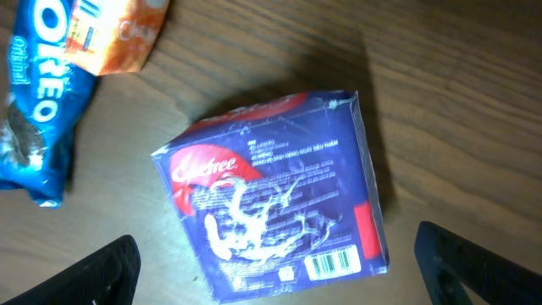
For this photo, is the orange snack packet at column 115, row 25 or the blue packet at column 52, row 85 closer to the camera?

The orange snack packet

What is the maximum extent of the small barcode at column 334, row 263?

Roughly 3.2 cm

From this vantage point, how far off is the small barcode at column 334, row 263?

Roughly 17.0 cm

